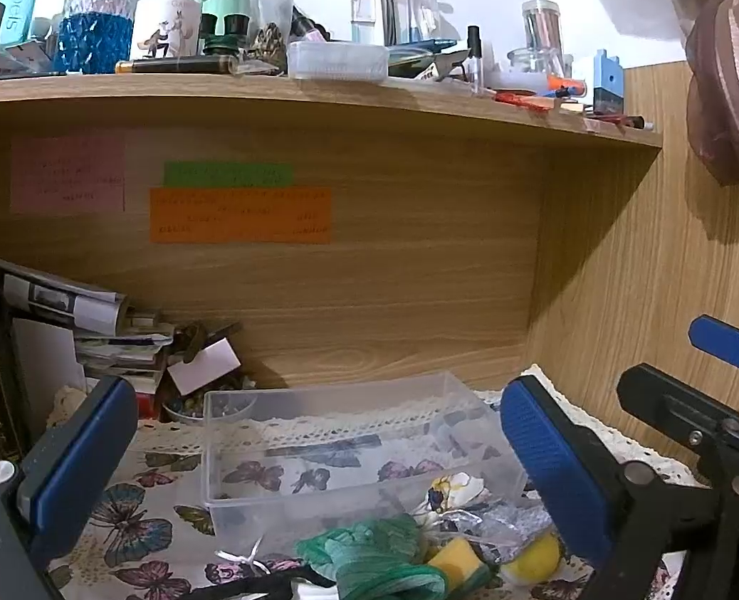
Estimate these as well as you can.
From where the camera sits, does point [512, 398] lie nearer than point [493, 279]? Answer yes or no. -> Yes
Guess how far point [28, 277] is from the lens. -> Around 11.3 inches
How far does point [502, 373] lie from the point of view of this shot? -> Around 26.2 inches
